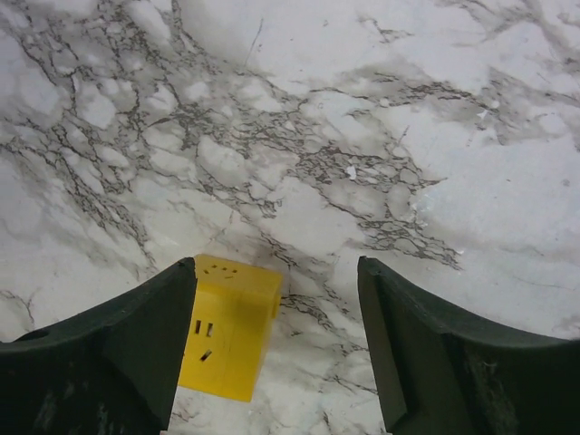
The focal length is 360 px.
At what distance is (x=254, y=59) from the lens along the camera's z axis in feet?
0.736

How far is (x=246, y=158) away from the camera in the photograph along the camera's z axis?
0.757ft

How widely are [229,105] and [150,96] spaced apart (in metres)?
0.053

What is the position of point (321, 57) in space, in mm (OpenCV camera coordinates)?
(18, -101, 221)

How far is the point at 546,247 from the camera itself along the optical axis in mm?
220

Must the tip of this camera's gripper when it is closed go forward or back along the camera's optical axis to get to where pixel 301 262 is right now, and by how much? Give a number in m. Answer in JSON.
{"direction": "forward", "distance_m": 0.085}

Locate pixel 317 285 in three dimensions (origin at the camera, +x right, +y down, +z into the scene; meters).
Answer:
(0.016, 0.043, 0.235)

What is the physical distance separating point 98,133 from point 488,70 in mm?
253

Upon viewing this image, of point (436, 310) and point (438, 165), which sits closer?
point (436, 310)

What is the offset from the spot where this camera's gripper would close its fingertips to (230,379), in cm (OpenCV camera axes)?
(-2.6, 6.3, 3.4)

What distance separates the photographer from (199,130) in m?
0.231

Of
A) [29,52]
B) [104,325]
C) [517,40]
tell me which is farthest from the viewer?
[29,52]

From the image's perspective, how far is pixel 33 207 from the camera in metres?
0.246

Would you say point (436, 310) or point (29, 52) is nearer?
point (436, 310)

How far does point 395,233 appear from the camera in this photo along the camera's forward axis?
8.95 inches

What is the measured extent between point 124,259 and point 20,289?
84 millimetres

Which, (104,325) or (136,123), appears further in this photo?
(136,123)

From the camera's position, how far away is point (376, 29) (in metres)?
0.217

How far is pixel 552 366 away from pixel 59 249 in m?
0.283

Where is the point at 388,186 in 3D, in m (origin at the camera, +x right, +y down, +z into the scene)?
(0.060, -0.021, 0.225)

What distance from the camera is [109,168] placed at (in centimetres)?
23.9

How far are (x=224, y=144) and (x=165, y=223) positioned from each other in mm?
66

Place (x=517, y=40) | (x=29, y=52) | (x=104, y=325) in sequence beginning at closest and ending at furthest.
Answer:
(x=104, y=325)
(x=517, y=40)
(x=29, y=52)

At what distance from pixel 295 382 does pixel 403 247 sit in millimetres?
117

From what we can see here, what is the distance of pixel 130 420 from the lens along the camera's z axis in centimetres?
8.6

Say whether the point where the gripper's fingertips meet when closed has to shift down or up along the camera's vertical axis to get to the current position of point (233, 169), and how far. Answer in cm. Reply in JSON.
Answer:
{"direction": "up", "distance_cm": 5.3}

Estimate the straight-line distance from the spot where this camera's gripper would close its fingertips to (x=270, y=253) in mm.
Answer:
87
